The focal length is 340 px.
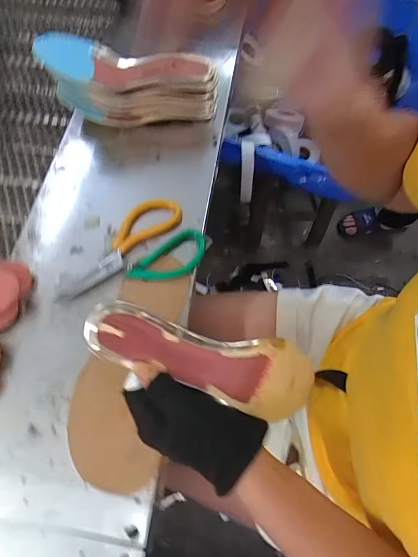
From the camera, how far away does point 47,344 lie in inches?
15.55

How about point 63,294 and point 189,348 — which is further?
point 63,294

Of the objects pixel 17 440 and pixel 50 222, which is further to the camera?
pixel 50 222

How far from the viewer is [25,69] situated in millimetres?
608

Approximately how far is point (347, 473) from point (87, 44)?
60.9 centimetres

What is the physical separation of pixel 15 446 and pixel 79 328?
132mm

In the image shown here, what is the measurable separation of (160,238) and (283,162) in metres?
0.381

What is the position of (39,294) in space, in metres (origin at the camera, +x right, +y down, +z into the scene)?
(-0.204, 0.020, 0.413)

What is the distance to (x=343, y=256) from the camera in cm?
122.1

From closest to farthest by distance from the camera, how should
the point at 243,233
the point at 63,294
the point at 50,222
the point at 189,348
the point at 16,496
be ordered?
the point at 189,348 < the point at 16,496 < the point at 63,294 < the point at 50,222 < the point at 243,233

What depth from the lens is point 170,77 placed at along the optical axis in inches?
18.01

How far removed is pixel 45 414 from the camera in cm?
36.6

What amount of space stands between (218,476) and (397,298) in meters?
0.357

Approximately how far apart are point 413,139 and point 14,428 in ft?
1.577

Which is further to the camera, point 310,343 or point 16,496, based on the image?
point 310,343

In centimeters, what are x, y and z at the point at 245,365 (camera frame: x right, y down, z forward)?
(3.2, 7.6, 30.2)

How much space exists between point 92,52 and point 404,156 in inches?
16.45

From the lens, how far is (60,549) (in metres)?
0.322

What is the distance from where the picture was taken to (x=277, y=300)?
52.4 centimetres

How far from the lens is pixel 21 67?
2.012 feet

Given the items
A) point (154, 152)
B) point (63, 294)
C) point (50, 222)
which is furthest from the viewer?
point (154, 152)

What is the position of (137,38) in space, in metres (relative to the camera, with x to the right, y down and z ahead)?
(-0.140, -0.472, 0.678)

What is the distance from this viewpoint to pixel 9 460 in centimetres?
34.7
